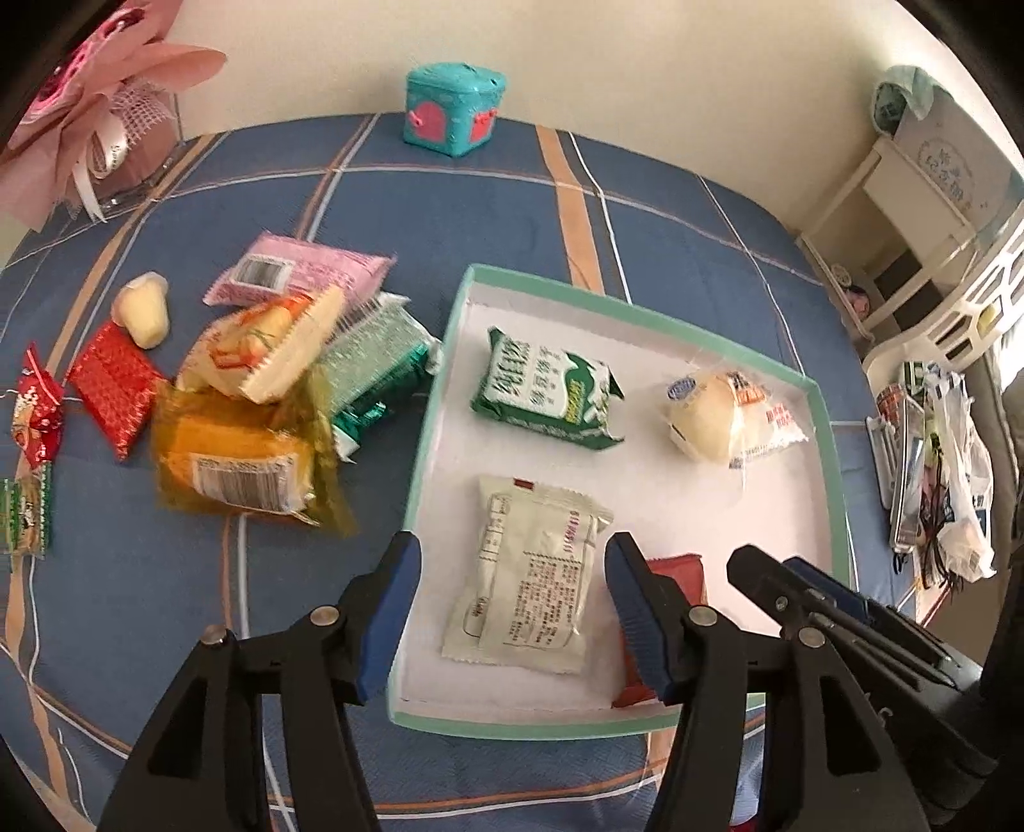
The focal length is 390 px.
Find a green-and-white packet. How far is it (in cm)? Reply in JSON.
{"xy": [546, 395], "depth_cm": 18.7}
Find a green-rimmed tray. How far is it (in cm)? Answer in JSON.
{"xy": [827, 447], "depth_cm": 23.7}
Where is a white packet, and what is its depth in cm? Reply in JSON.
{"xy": [530, 576], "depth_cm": 16.1}
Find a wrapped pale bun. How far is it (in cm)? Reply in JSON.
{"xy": [722, 409], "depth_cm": 18.9}
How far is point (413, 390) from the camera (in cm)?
17.9
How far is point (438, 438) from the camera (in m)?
0.19
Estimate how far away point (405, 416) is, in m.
0.20
